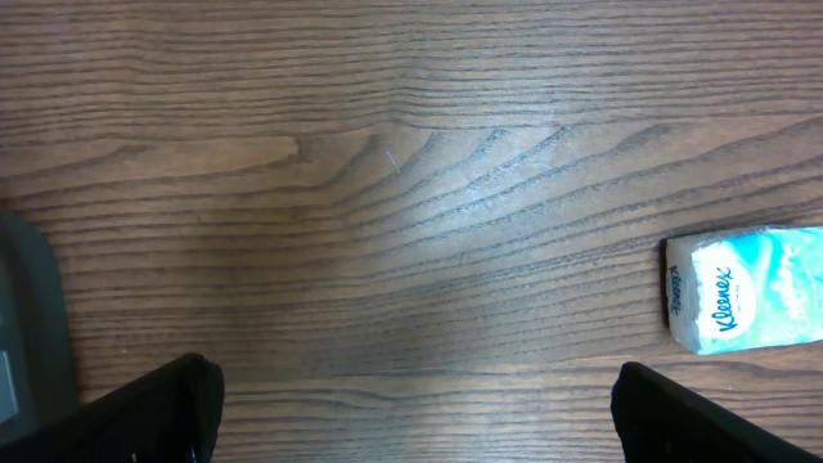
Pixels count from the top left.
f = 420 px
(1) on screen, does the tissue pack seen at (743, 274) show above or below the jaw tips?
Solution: above
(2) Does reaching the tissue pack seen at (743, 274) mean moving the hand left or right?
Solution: right
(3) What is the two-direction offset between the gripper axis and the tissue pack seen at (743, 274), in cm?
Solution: right: 14.9 / down: 2.6
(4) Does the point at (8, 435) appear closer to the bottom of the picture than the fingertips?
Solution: yes
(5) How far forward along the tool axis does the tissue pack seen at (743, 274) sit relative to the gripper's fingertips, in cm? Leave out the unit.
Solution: 8.7
